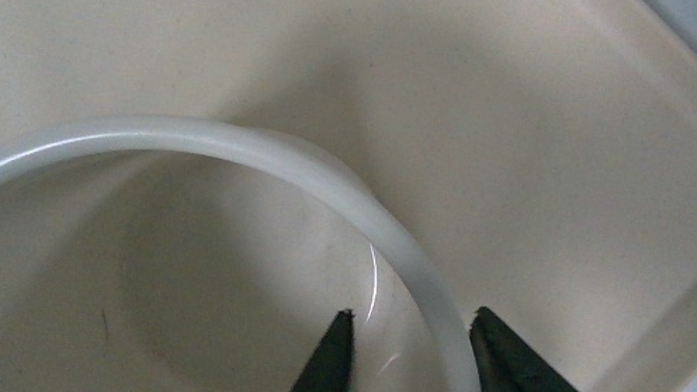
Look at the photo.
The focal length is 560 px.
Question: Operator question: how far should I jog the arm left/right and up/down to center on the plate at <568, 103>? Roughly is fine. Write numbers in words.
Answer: right six centimetres, up one centimetre

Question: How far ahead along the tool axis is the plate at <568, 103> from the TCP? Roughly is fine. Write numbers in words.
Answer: eight centimetres

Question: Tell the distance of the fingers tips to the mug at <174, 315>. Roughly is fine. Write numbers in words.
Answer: eight centimetres

